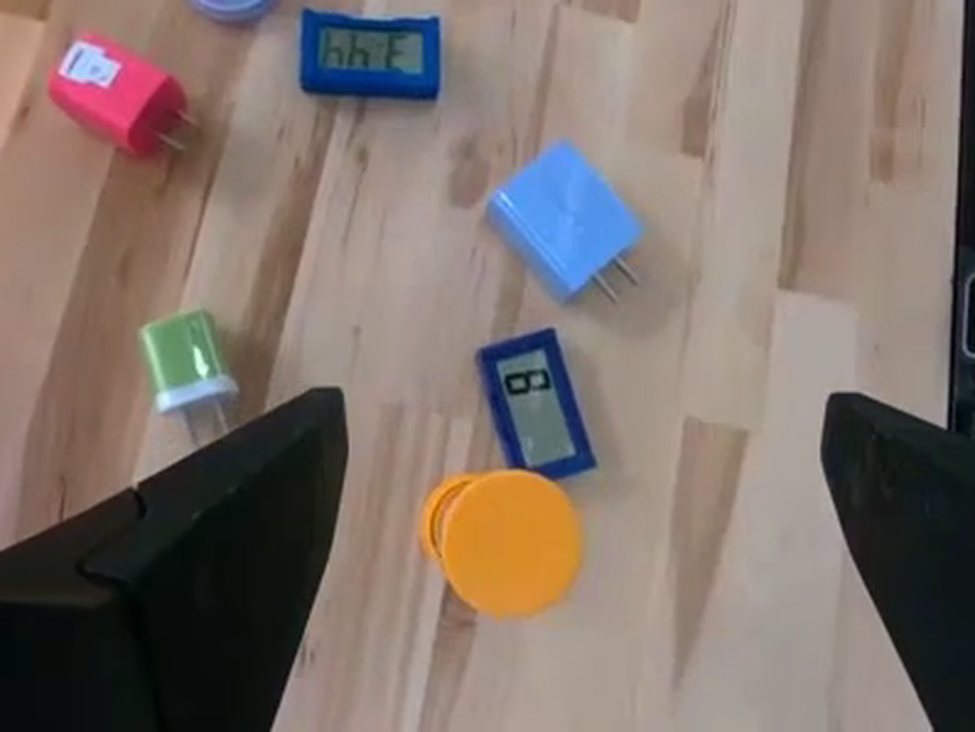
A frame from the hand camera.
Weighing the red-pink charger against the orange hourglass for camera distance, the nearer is the orange hourglass.
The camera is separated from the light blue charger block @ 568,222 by 343 mm.
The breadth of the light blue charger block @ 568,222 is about 49 mm.
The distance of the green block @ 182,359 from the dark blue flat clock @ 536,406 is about 143 mm.
